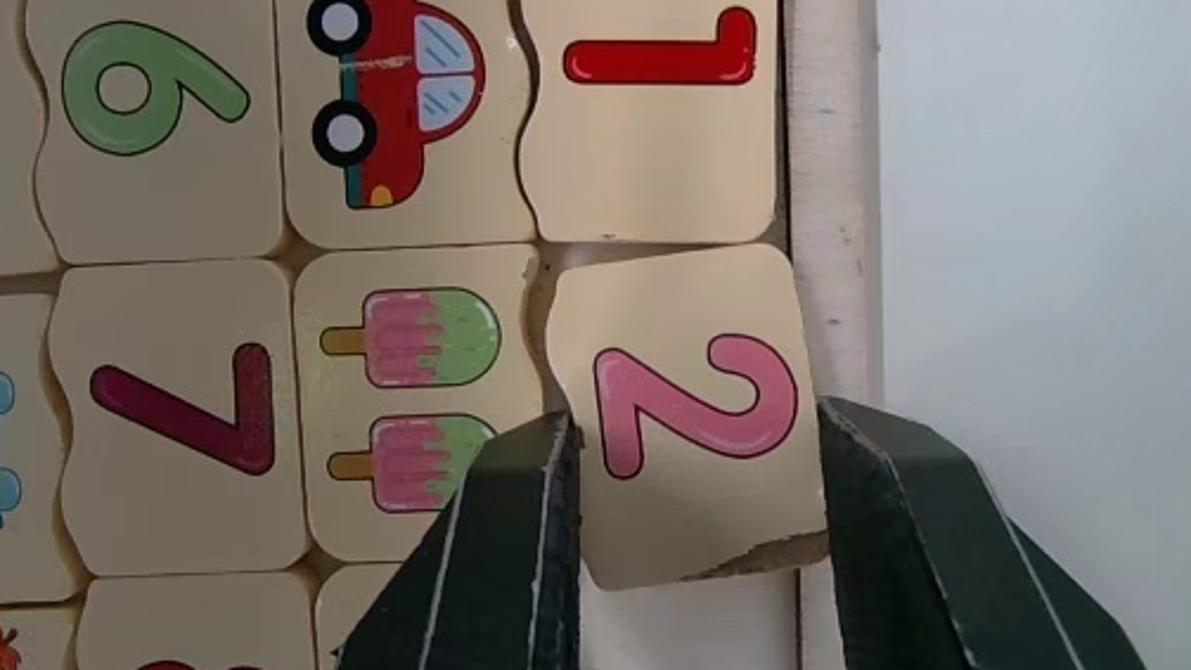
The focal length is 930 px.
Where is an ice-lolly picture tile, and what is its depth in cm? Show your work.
Position in the image: (406, 69)
Edges: (283, 91), (528, 80)
Span in pixels = √((528 - 283)² + (91 - 80)²) = 245 px
Physical span ≈ 2.8 cm
Depth = focal length · physical span / span in pixels = 930 · 2.8 / 245 = 10.6 cm
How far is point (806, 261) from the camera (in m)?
0.104
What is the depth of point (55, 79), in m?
0.103
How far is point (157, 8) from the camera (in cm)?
10.3
